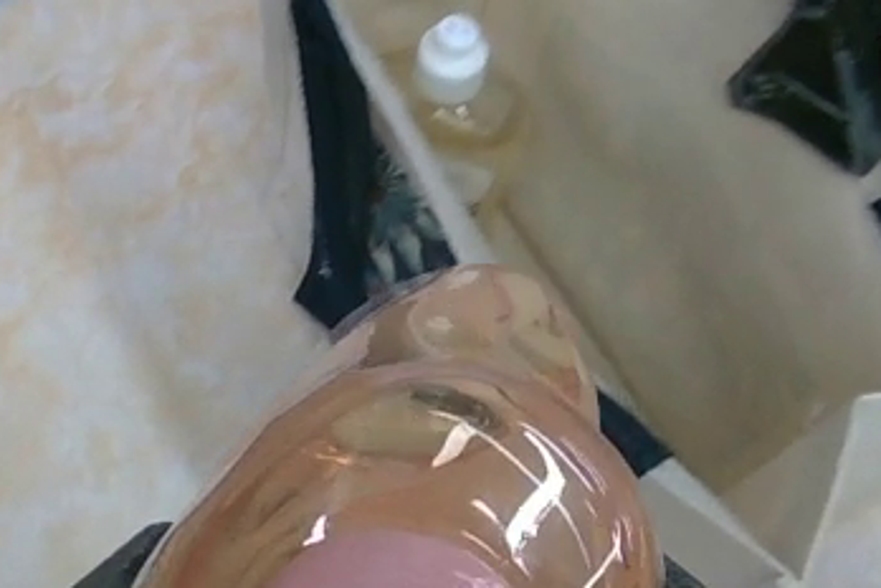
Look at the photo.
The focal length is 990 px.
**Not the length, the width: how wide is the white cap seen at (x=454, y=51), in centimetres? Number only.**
3.0

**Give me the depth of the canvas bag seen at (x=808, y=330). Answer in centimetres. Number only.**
42.4

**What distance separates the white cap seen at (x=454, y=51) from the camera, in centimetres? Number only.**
42.3

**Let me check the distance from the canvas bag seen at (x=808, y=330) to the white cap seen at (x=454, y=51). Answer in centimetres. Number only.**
19.4

